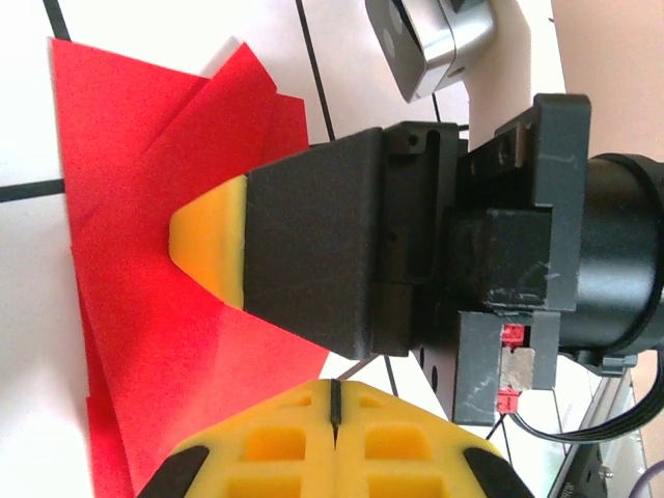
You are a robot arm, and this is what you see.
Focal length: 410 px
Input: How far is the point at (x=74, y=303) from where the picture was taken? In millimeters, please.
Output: About 113 mm from the camera.
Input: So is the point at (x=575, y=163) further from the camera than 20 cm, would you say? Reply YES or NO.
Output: NO.
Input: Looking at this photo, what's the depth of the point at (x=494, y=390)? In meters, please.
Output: It's roughly 0.082 m from the lens.
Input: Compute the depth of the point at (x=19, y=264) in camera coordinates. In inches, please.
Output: It's roughly 4.1 in from the lens.
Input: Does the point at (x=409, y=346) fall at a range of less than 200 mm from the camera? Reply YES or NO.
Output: YES.
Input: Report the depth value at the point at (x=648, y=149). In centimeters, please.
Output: Maybe 47.9 cm.
